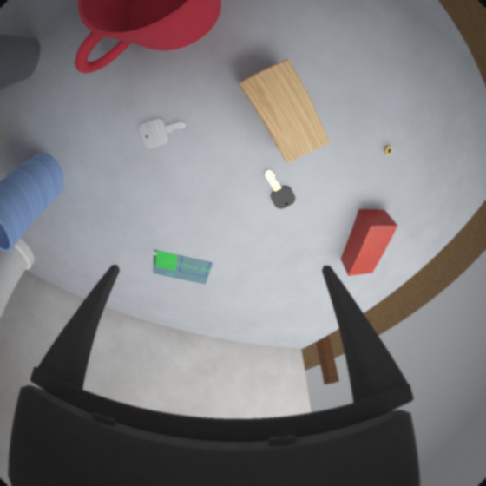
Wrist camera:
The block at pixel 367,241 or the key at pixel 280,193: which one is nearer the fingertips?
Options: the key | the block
the key
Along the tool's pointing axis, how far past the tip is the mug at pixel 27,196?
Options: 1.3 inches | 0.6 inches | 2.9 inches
2.9 inches
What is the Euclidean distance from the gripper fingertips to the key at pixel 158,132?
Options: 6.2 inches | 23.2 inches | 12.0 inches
6.2 inches
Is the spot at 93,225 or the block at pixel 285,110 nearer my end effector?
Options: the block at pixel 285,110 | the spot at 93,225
the block at pixel 285,110
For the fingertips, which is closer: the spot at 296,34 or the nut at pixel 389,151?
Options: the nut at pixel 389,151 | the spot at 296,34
the spot at 296,34
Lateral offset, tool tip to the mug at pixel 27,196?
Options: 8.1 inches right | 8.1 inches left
8.1 inches left
